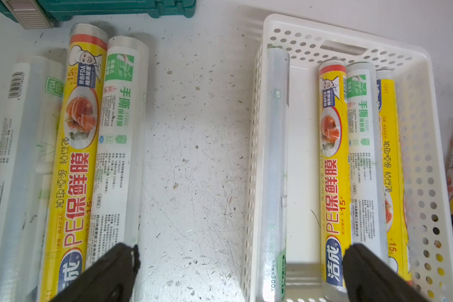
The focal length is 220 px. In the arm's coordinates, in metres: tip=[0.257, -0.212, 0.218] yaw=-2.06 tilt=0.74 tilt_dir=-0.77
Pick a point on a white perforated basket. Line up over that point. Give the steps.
White perforated basket: at (301, 36)
Going straight down, the gripper lands at: (202, 208)
Error right in the picture ≈ 0.118 m
Error up in the picture ≈ 0.209 m
Picture right, in the arm's axes = (cos(yaw), sin(yaw)) = (cos(-2.06), sin(-2.06)) = (-0.470, -0.883)
Picture up, in the arm's axes = (-sin(yaw), cos(yaw)) = (0.883, -0.470)
Move = error right × picture right + error up × picture up = 0.118 × (-0.470, -0.883) + 0.209 × (0.883, -0.470) = (0.129, -0.202) m
Goal = tip + move = (0.257, -0.212) + (0.129, -0.202) = (0.386, -0.414) m
Distance to move = √(0.129² + (-0.202)²) = 0.240 m
Lined up to begin with (within 0.02 m)? 0.240 ≥ 0.02, so no
